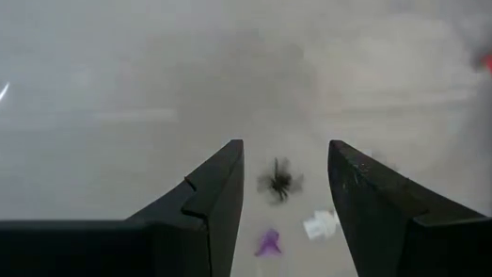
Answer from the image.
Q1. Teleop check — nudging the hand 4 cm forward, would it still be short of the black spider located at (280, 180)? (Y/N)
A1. Y

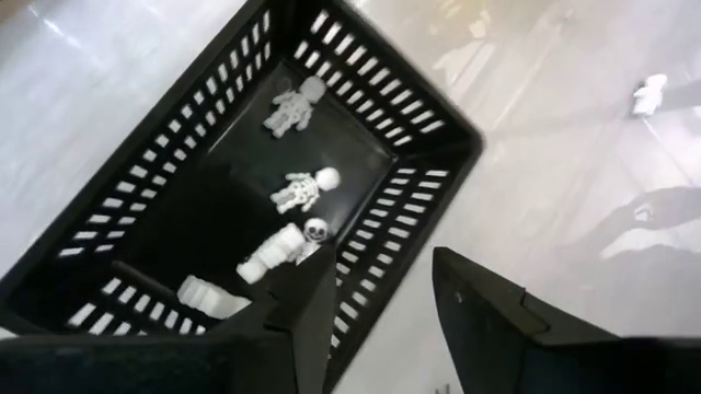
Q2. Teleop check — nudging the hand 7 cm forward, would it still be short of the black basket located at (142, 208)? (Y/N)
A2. N

